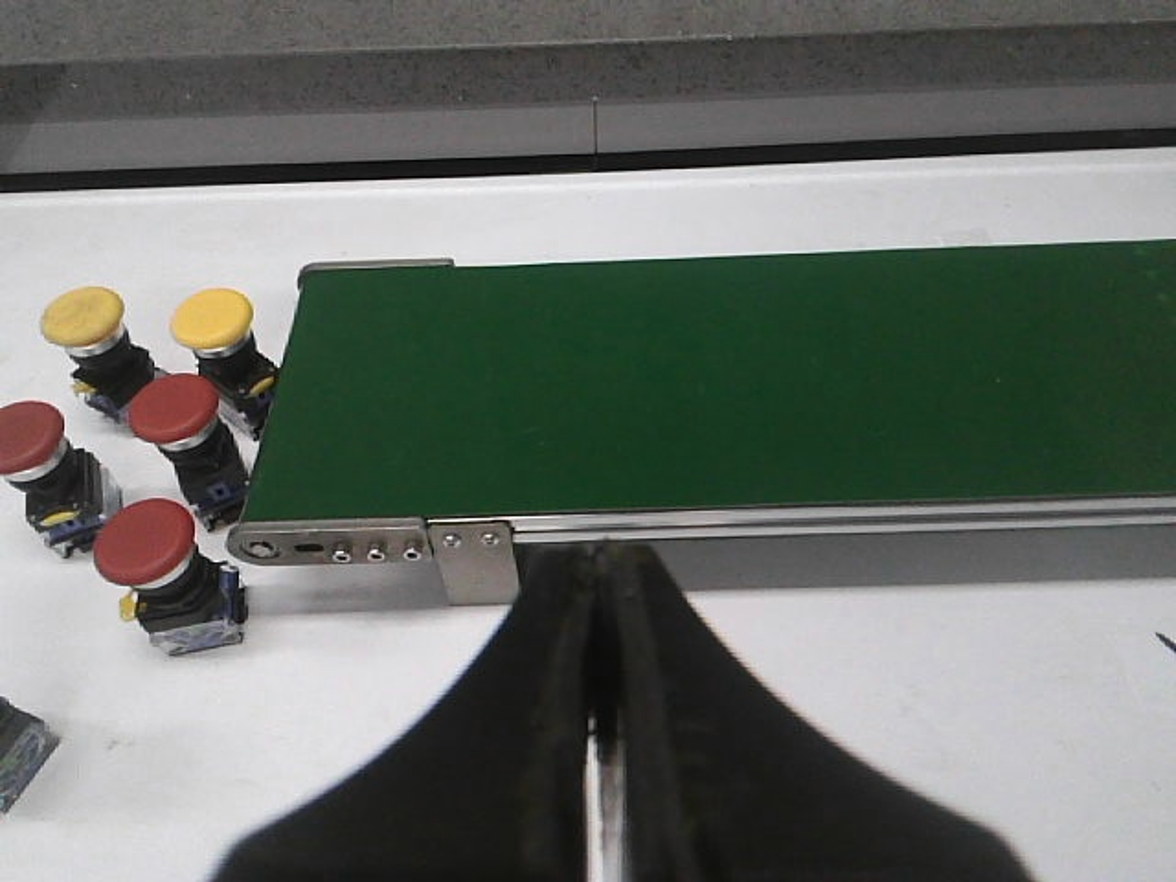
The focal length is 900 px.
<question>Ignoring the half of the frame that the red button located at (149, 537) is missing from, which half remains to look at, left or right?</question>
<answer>Left.</answer>
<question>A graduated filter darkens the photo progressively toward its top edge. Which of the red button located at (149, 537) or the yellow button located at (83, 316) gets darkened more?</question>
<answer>The yellow button.</answer>
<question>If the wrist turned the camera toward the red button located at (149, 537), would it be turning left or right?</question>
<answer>Left.</answer>
